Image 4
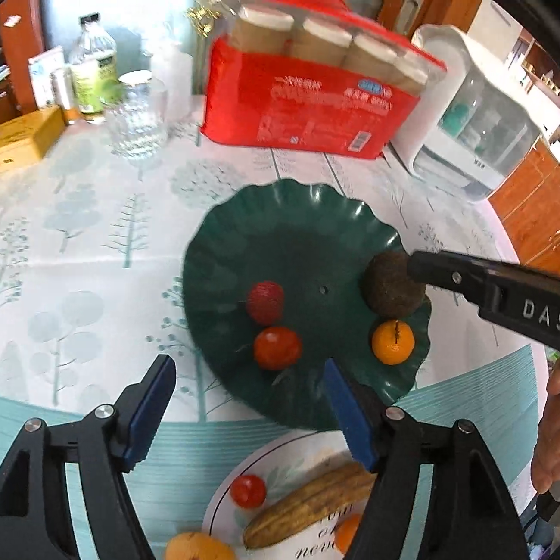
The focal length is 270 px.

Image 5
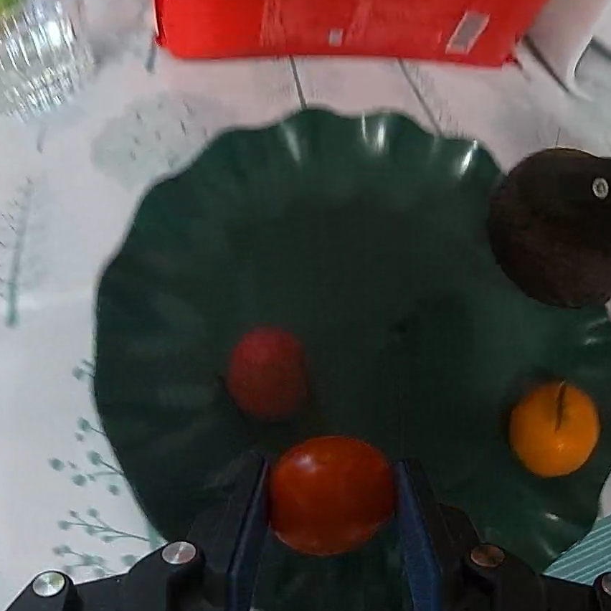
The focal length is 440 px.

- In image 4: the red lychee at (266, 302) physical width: 2.8 cm
